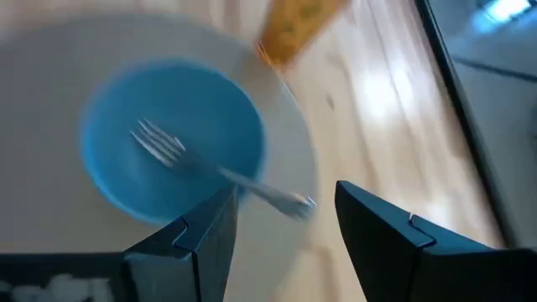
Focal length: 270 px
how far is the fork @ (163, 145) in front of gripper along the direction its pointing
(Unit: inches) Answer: 6.5 inches.
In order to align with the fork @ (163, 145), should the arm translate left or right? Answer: Left.
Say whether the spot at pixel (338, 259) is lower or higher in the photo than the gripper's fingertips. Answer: Lower.
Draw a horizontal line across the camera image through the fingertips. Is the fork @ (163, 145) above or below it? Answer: Above.
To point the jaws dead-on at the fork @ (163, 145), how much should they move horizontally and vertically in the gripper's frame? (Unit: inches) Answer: Left 4.6 inches, down 1.5 inches.
